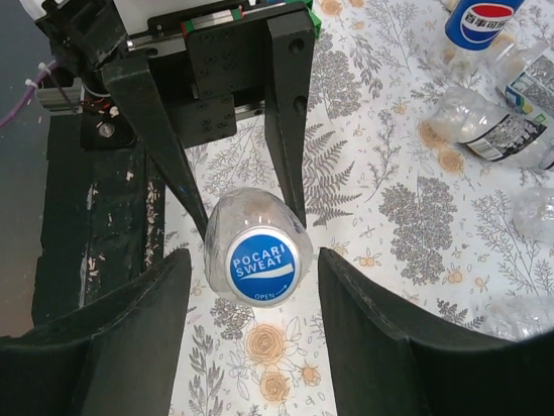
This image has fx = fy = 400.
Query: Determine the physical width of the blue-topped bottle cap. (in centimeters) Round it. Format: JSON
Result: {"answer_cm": 3}
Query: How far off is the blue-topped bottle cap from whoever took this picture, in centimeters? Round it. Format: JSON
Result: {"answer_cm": 15}
